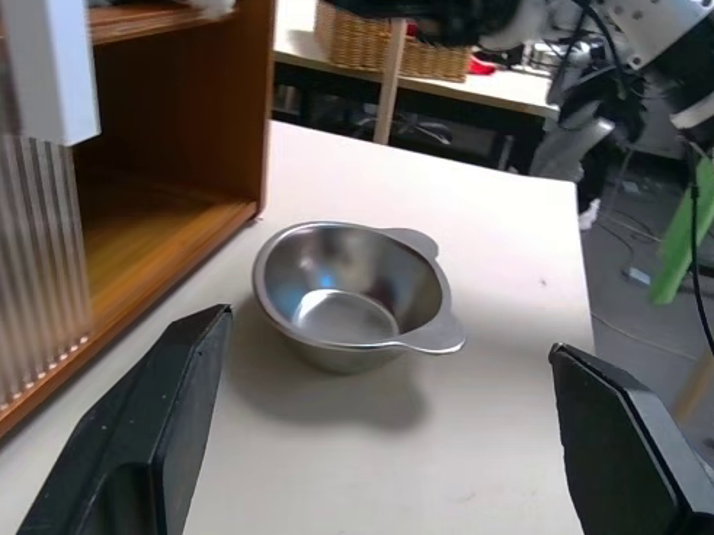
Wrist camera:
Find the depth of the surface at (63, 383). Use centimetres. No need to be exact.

About 28 centimeters

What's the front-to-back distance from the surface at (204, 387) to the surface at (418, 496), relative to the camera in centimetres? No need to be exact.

About 17 centimeters

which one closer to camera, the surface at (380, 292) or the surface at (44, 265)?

The surface at (44, 265)

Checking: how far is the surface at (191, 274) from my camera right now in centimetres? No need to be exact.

About 40 centimeters

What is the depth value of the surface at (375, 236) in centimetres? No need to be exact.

About 38 centimeters

